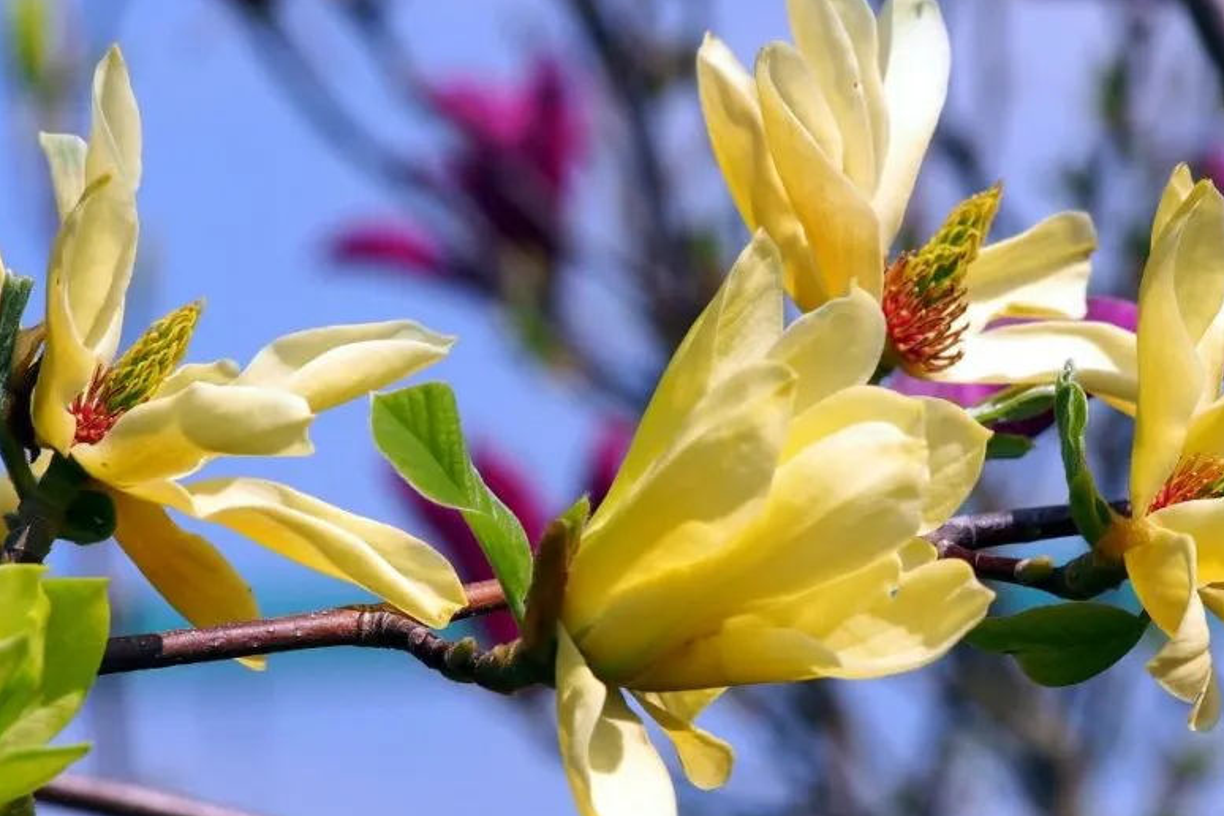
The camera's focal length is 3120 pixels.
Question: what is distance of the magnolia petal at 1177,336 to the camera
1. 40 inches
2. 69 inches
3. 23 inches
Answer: 3

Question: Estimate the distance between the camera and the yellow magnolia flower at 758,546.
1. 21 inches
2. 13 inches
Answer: 1

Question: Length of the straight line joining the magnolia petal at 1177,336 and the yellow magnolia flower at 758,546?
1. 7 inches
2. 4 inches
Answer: 2

